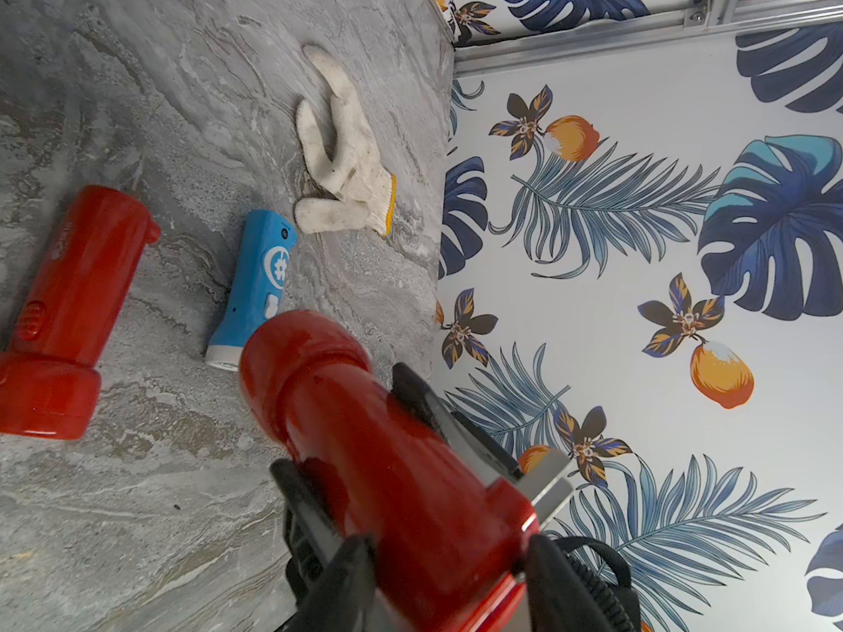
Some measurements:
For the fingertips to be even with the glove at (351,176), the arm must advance 37.2 centimetres.
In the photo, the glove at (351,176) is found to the left of the gripper.
